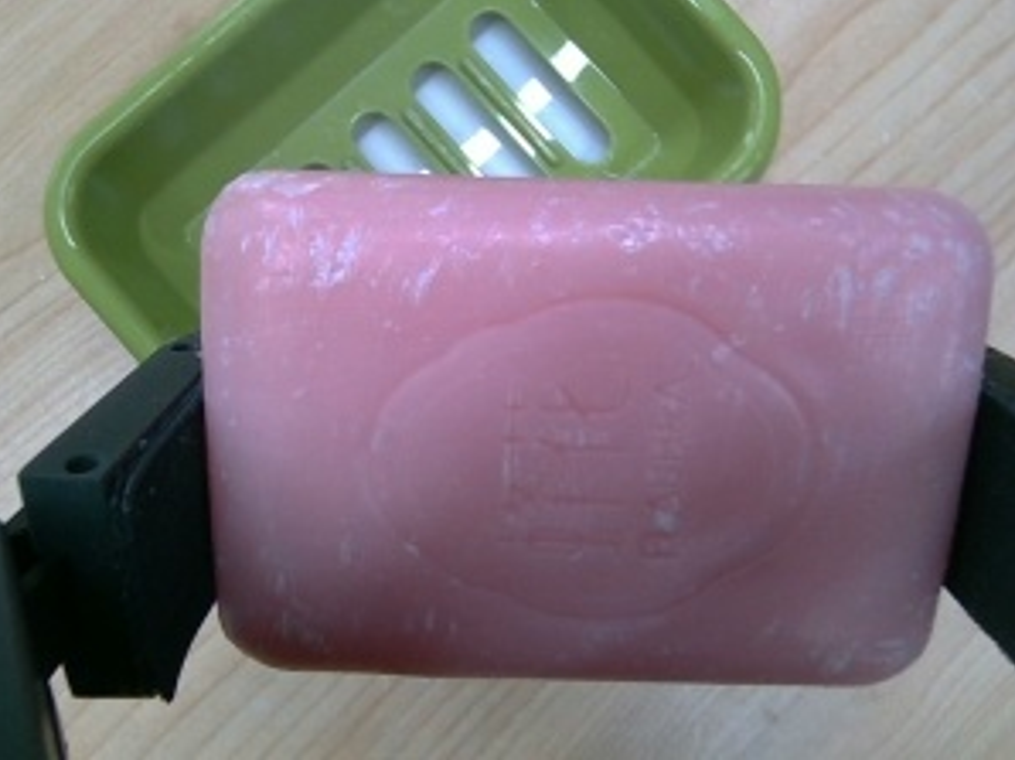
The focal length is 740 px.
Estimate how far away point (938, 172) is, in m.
0.176
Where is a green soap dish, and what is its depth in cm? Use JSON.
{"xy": [553, 59], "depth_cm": 16.1}
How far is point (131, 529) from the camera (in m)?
0.065
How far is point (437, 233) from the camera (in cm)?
6.7
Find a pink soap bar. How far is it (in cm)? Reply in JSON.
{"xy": [590, 397], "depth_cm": 6.8}
